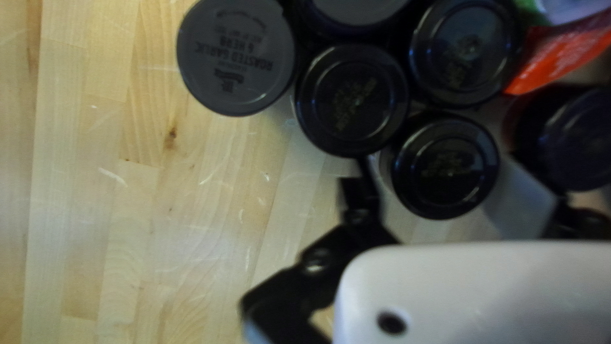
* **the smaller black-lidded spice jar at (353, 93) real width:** 4.3cm
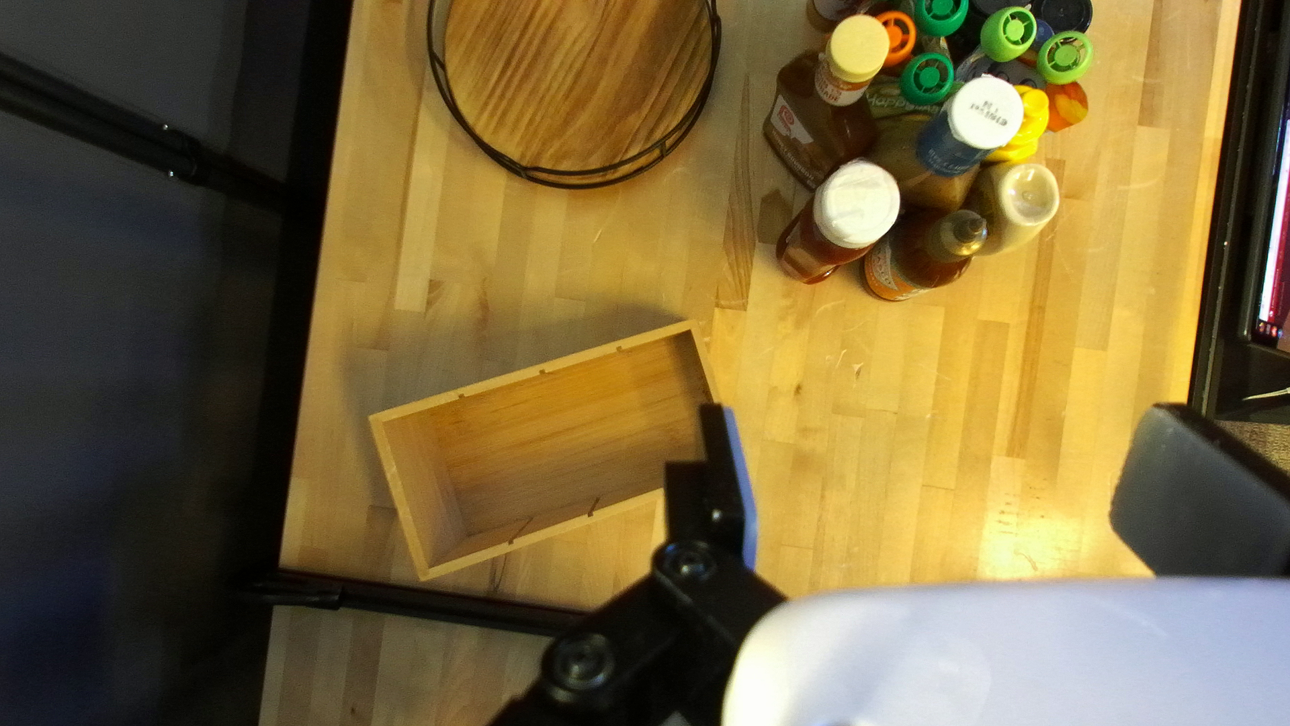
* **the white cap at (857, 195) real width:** 5.8cm
